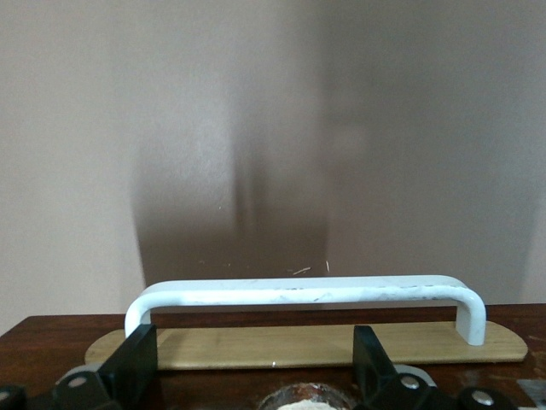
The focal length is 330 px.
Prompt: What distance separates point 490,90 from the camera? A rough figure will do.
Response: 266 mm

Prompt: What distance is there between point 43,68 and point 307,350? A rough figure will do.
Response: 290 mm

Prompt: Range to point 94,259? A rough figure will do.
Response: 306 mm

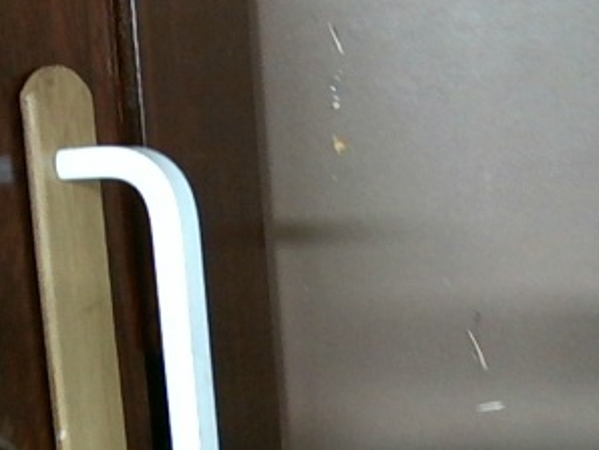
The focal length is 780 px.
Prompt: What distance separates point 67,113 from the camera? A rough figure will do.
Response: 193 mm

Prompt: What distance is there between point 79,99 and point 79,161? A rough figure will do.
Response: 22 mm

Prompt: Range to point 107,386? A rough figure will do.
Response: 202 mm

